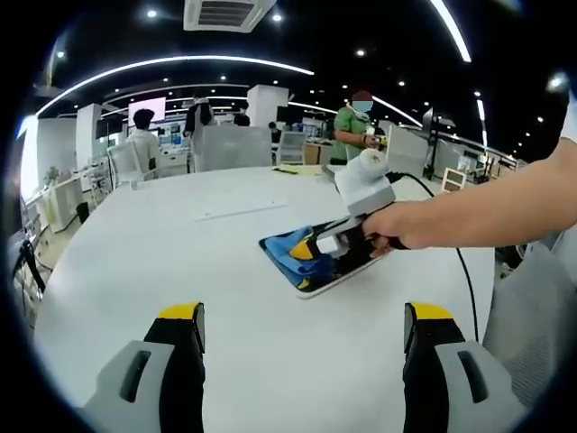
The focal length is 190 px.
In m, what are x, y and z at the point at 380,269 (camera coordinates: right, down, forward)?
(0.150, 0.089, 0.322)

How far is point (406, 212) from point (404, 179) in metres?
1.314

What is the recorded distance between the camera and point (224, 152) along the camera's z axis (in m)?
1.036

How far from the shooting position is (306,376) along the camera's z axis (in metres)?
0.147

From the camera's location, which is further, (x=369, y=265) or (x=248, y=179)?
(x=248, y=179)

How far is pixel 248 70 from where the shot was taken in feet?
13.301

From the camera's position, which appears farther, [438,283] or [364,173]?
[438,283]

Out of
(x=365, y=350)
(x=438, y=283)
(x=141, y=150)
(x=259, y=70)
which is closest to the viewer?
(x=365, y=350)

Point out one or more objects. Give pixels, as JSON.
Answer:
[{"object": "white table", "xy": [135, 262]}]

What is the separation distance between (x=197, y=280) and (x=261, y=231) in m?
0.188

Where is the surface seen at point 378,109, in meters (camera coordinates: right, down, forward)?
(2.571, -3.625, 5.108)

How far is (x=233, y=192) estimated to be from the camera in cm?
63.4

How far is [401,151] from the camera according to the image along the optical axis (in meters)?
1.125

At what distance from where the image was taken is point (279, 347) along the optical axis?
0.179 meters

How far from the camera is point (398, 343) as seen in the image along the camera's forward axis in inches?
7.13

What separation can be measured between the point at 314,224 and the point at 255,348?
33.3cm

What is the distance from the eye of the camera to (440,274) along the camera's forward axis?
1.006 ft

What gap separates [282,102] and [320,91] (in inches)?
50.74
